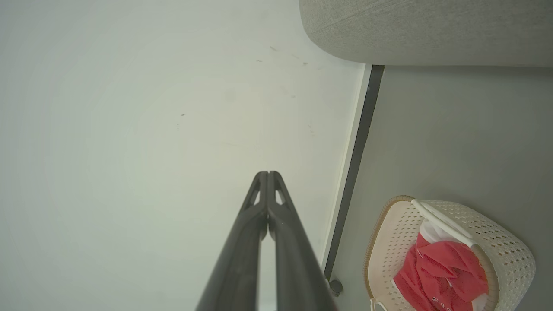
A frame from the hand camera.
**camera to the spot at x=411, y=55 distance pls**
0.288 m.

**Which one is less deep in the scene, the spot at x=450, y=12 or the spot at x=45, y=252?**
The spot at x=450, y=12.

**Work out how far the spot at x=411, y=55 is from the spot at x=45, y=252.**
1.194 m.

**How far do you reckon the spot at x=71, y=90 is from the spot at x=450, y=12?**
0.759 m.

